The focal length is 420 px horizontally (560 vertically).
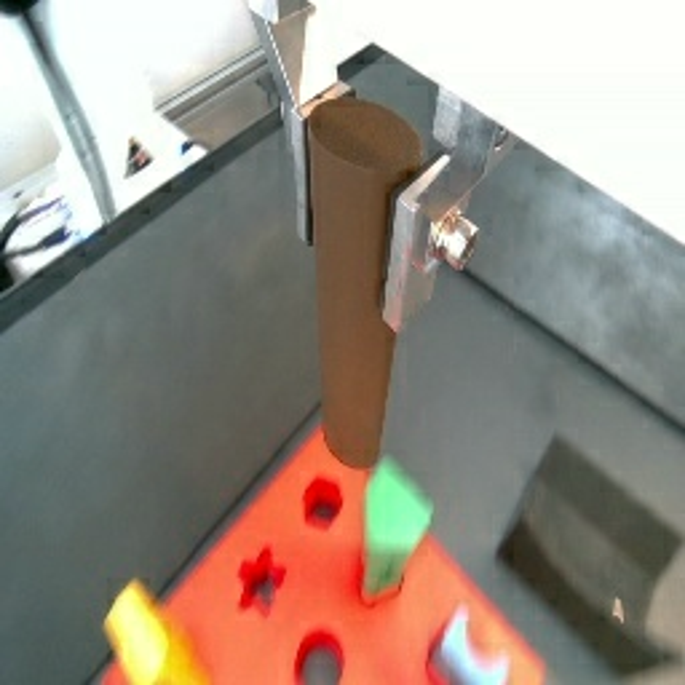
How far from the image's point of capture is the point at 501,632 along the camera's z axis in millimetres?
316

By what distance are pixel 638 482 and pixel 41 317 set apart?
0.560 m

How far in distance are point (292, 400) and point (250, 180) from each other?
174 mm

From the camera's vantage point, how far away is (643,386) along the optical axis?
1.513 ft

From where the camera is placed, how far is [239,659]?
0.309 m

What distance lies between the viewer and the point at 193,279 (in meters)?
0.387

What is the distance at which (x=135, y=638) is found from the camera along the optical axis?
224 millimetres

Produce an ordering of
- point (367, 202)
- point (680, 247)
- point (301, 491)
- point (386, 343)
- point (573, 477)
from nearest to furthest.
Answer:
point (367, 202)
point (386, 343)
point (301, 491)
point (573, 477)
point (680, 247)

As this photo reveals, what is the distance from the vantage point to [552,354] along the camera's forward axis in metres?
0.501

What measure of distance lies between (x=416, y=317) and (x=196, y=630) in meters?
0.353

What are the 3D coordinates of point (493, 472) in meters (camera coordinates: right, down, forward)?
(0.164, 0.098, 0.431)

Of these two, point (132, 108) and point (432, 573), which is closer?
point (432, 573)

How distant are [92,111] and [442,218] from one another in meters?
0.455

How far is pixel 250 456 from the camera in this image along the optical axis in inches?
16.50

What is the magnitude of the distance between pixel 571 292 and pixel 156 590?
1.658ft

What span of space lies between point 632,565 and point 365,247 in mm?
396

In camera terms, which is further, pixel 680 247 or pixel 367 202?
pixel 680 247

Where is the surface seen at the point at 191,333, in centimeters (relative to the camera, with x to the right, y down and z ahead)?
(-13.2, -0.9, 38.6)

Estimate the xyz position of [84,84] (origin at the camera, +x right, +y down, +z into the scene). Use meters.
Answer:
(-0.252, -0.198, 0.419)

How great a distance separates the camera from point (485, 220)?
1.791 feet

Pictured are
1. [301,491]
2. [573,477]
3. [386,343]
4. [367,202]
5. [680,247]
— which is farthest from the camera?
[680,247]

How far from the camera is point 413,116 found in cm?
53.7

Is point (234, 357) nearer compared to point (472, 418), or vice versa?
point (234, 357)
